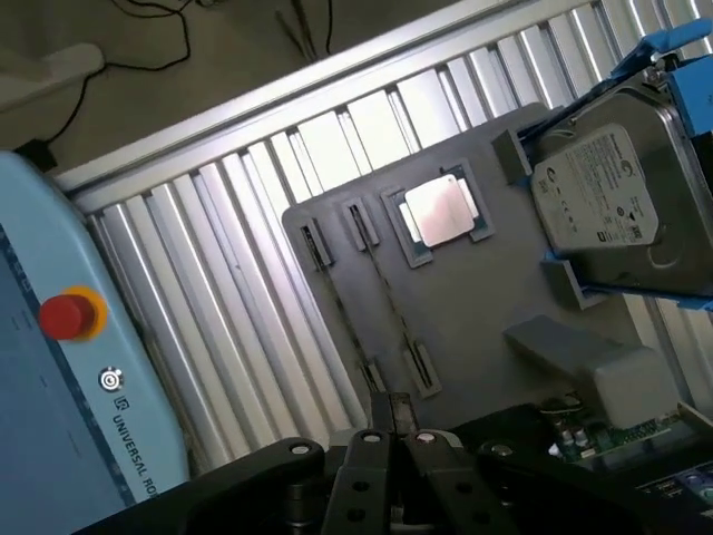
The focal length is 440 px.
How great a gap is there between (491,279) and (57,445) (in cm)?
33.0

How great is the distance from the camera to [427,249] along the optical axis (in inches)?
12.14

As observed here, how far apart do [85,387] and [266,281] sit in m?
0.142

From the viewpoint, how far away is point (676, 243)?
0.626 ft

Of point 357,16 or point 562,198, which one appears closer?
point 562,198

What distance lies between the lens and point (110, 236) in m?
0.335

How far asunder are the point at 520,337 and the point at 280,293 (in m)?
0.174

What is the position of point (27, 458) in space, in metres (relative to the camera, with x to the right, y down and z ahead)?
(-0.233, 0.132, 0.307)

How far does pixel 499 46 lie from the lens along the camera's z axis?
319 mm

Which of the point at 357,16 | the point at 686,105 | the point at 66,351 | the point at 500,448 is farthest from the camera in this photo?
the point at 357,16

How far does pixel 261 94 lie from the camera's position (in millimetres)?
324

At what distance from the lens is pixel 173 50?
1.208 metres

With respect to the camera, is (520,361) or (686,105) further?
(520,361)

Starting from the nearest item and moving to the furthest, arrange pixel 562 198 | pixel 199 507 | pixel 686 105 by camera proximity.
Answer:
pixel 199 507
pixel 686 105
pixel 562 198

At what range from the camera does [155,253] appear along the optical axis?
0.333 meters

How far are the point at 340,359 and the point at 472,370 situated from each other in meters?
0.098

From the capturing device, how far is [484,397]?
12.62 inches

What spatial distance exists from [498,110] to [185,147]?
23.7 centimetres

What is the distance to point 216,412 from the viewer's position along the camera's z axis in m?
0.337

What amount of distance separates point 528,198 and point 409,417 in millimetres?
234

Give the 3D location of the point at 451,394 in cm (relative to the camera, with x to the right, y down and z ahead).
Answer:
(7.0, 8.9, 32.1)

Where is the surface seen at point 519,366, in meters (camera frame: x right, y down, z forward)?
(0.120, 0.068, 0.320)

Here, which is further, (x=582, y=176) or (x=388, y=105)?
(x=388, y=105)
